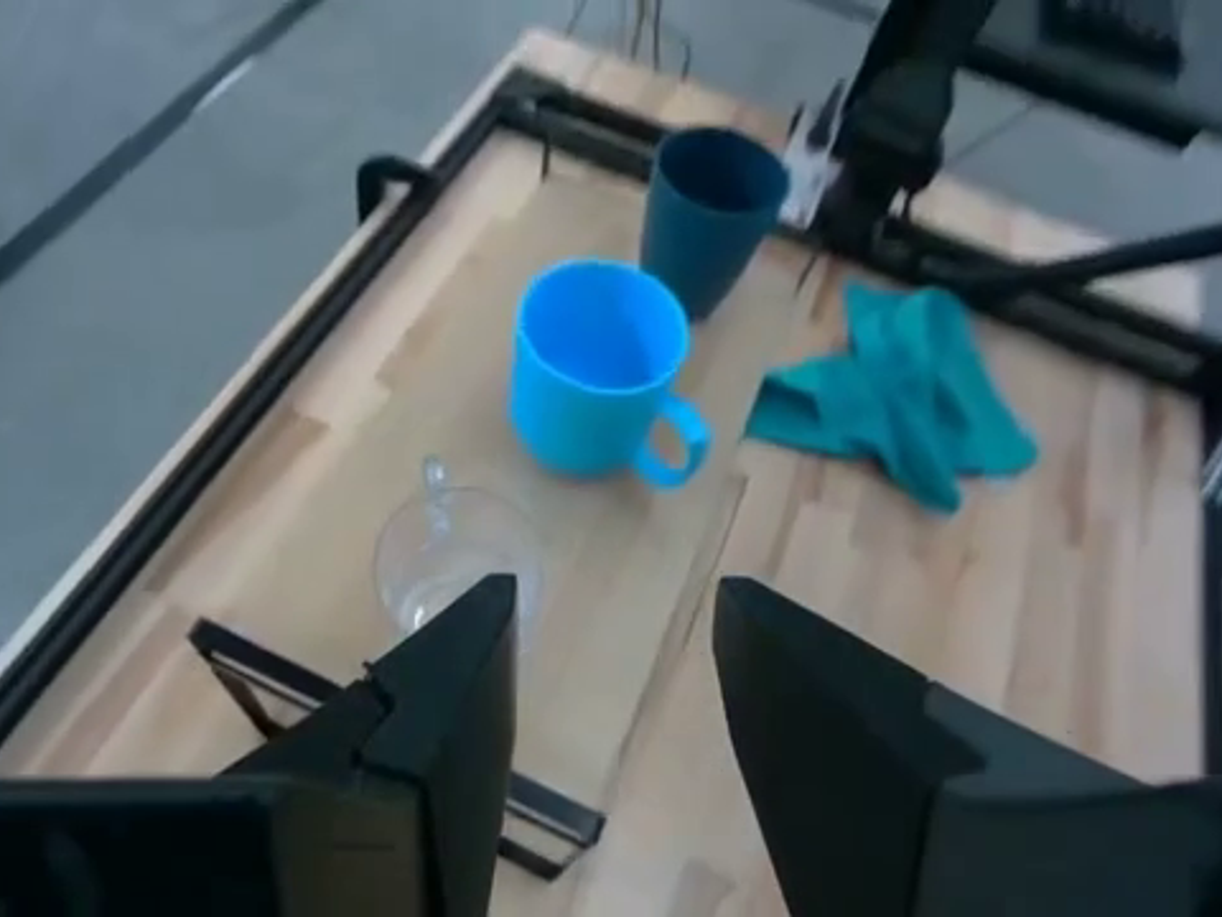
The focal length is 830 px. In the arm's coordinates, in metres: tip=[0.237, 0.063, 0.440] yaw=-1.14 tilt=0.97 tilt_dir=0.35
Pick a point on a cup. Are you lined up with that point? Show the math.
Cup: pixel (602, 329)
Spot straight below the gripper: below the picture
Offset right in the picture ~ 0.046 m
Offset up in the picture ~ 0.280 m
Picture right, in the arm's axes = (cos(yaw), sin(yaw)) = (cos(-1.14), sin(-1.14)) = (0.418, -0.909)
Picture up, in the arm's axes = (-sin(yaw), cos(yaw)) = (0.909, 0.418)
Move = offset right * picture right + offset up * picture up = 0.046 * (0.418, -0.909) + 0.280 * (0.909, 0.418) = (0.274, 0.075) m
Target = tip + move = (0.237, 0.063) + (0.274, 0.075) = (0.511, 0.138) m
Length of the move = sqrt(0.274**2 + 0.075**2) = 0.284 m
Lined up (within 0.02 m)? 0.284 >= 0.02, so no
